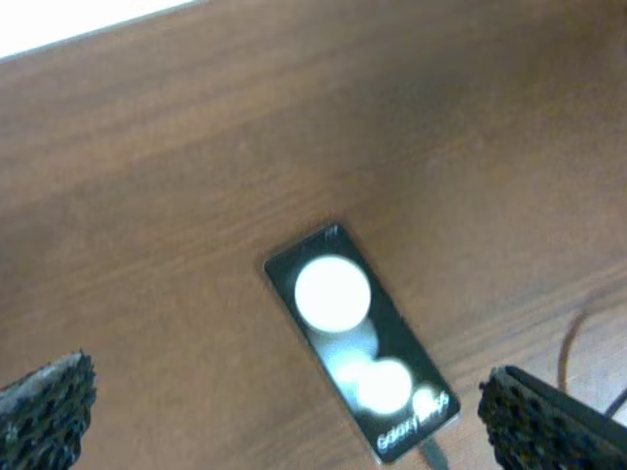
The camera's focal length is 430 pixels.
<question>Give the 3D distance separating point (118, 93) and point (331, 384). Roughly is fine.</question>
<answer>31 cm</answer>
<question>From the camera's viewpoint, is point (233, 105) closer in than point (551, 26)? Reply YES or NO.</question>
<answer>YES</answer>
<question>Give the depth of point (277, 176) relative to the camera. Roughly is fine.</question>
<answer>35 cm</answer>
<question>How far apart, point to point, are point (114, 68) and point (551, 26)? Roughly is fine.</question>
<answer>43 cm</answer>
